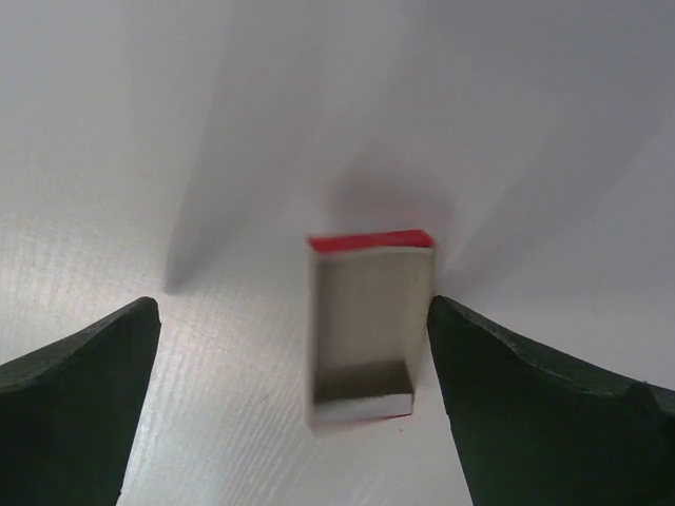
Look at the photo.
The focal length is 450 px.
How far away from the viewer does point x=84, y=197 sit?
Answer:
That's 0.137 meters.
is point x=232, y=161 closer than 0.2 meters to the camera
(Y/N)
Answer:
Y
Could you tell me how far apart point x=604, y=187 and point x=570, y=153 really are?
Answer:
Straight line: 0.015 meters.
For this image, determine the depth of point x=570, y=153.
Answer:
The depth is 0.133 meters.
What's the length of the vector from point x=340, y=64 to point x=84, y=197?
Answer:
0.088 meters or so.
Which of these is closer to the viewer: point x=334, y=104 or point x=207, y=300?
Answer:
Looks like point x=334, y=104.
